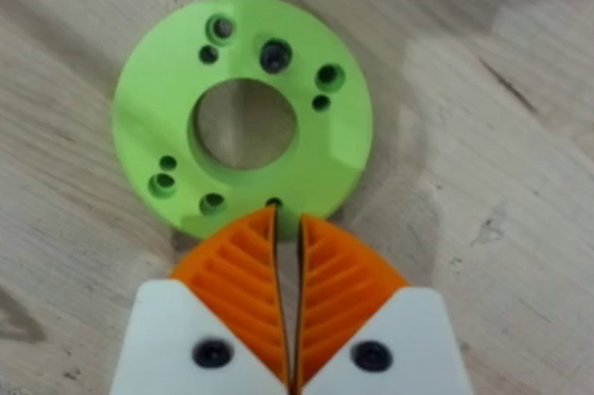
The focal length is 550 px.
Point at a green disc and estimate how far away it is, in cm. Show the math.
Position in the image: (238, 36)
Endpoints: (114, 117), (370, 117)
Size in pixels = 370 - 114 = 256 px
Real size ≈ 8.6 cm
Distance = focal length × real size / size in pixels = 550 × 8.6 / 256 = 18.5 cm
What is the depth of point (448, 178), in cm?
21.5
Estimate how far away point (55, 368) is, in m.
0.242
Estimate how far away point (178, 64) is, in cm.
17.7
